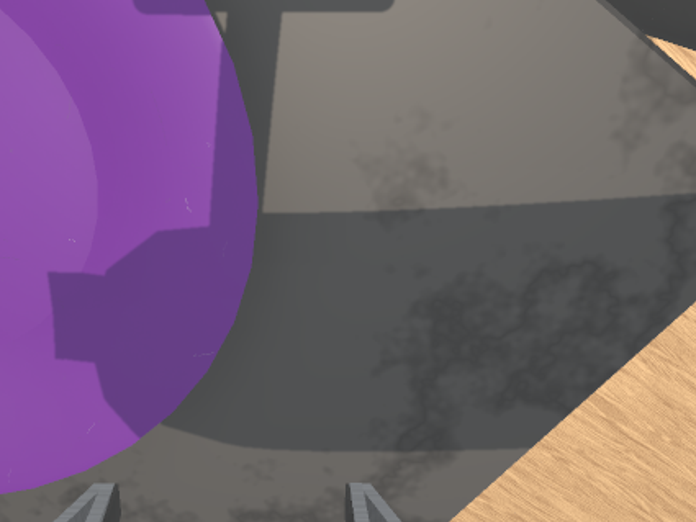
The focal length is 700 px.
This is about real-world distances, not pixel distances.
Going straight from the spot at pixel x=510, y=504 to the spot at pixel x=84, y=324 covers 1346 mm.
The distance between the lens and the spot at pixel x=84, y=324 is 225 mm.
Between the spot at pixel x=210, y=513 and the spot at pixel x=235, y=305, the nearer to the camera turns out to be the spot at pixel x=235, y=305.
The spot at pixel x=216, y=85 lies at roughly 185 mm from the camera.
